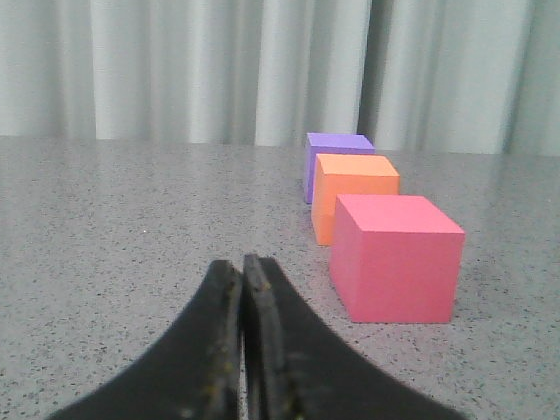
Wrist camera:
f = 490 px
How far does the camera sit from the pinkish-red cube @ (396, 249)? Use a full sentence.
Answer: Relative to the camera, the pinkish-red cube @ (396, 249) sits at a depth of 28.2 centimetres.
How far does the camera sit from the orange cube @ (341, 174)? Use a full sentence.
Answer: Relative to the camera, the orange cube @ (341, 174) sits at a depth of 37.8 centimetres.
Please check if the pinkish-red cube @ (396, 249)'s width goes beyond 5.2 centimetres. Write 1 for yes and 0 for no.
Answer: 1
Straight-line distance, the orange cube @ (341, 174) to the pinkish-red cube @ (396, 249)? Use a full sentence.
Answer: The orange cube @ (341, 174) and the pinkish-red cube @ (396, 249) are 10.6 centimetres apart.
